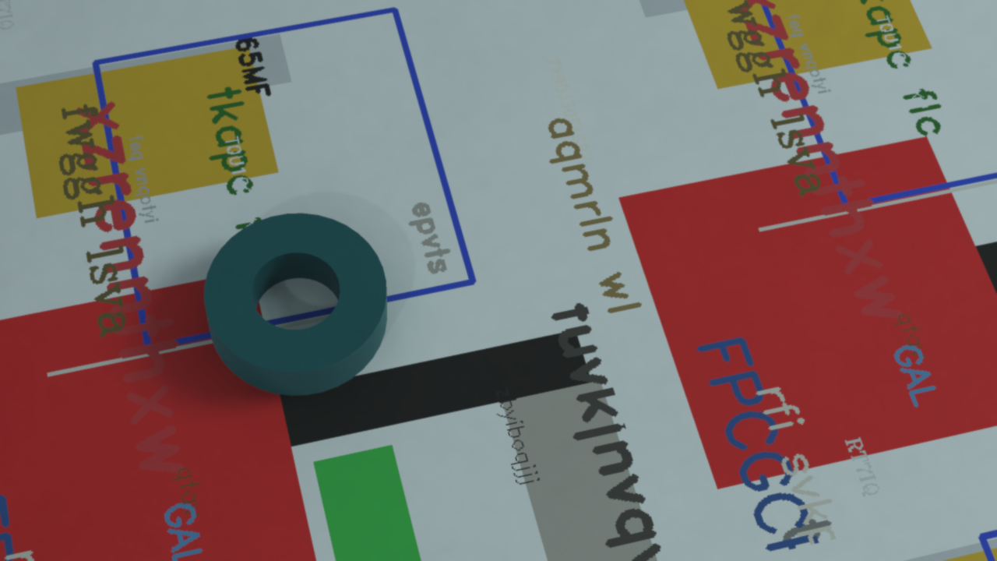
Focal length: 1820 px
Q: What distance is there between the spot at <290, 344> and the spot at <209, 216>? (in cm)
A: The segment joining the spot at <290, 344> and the spot at <209, 216> has a length of 7.6 cm.
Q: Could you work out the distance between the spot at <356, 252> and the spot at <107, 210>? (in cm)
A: A string stretched from the spot at <356, 252> to the spot at <107, 210> would measure 10.2 cm.
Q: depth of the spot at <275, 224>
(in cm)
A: Measured from the camera, the spot at <275, 224> is 67.4 cm away.
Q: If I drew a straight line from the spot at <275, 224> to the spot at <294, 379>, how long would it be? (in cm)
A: The straight-line distance between the spot at <275, 224> and the spot at <294, 379> is 6.2 cm.
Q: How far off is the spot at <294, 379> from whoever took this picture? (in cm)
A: The camera sees the spot at <294, 379> at a depth of 65.0 cm.
